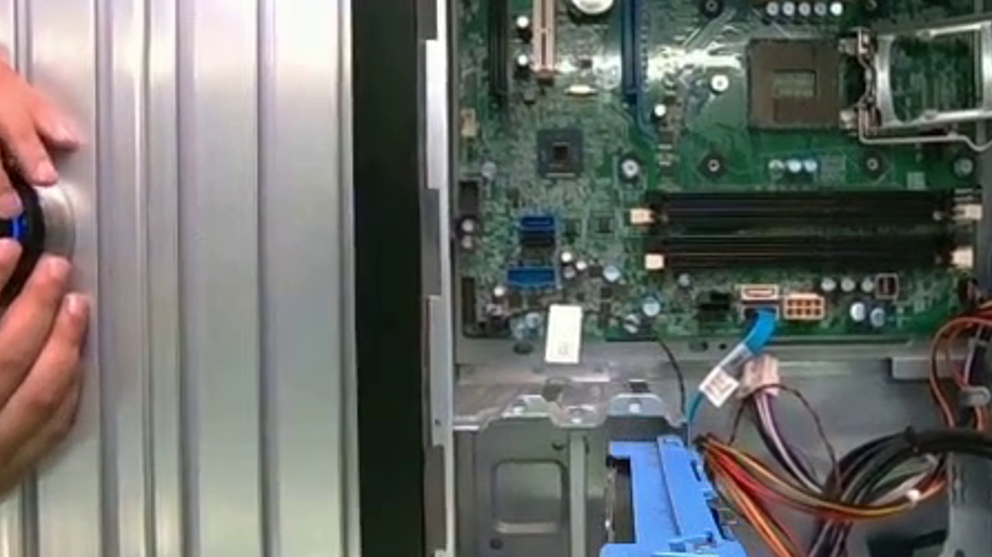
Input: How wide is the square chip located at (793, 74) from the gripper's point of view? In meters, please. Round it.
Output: It's about 0.04 meters across.
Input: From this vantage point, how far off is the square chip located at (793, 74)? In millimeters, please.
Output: 409 millimeters from the camera.
